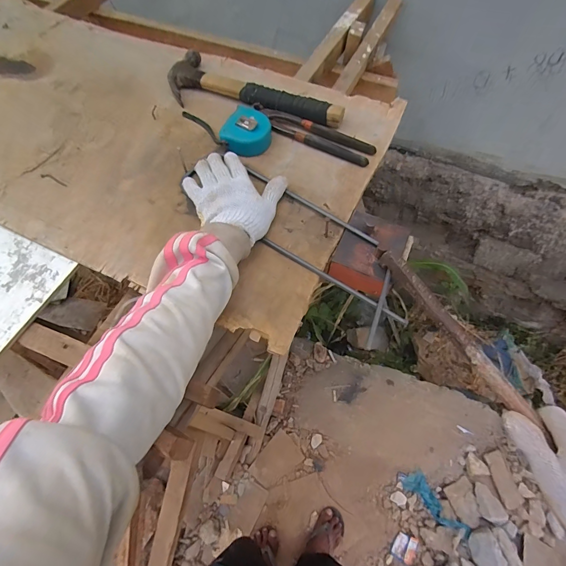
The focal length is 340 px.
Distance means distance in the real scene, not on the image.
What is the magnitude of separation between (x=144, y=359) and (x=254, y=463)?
1.114 meters

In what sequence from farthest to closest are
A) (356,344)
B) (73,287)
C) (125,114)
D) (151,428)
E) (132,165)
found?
(356,344) > (73,287) > (125,114) > (132,165) > (151,428)

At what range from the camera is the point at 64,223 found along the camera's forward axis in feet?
1.657

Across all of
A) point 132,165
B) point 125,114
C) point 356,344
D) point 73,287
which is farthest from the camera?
point 356,344

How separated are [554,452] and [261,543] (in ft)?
3.583

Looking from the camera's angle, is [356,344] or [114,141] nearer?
[114,141]

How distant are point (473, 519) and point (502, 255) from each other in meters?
1.015

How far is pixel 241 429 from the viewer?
1189 millimetres

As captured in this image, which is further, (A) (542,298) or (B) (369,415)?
(A) (542,298)

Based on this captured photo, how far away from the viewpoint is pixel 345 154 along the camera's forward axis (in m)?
0.555

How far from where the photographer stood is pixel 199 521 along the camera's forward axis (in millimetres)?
1140

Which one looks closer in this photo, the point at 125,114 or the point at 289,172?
the point at 289,172

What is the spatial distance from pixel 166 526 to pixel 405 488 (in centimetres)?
80.8

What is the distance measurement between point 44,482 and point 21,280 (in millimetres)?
375

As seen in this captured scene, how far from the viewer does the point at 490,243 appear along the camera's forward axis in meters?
1.438

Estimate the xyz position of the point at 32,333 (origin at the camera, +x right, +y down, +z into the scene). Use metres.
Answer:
(-0.328, 0.067, 0.444)

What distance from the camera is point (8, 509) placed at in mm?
181

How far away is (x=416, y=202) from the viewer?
1420mm

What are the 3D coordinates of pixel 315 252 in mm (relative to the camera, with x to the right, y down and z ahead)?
(46, -43, 486)

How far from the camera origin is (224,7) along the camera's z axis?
1.177m

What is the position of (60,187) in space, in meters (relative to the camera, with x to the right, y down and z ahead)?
(-0.351, -0.150, 0.534)

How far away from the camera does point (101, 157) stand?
563mm

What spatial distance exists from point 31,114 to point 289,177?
0.479 metres
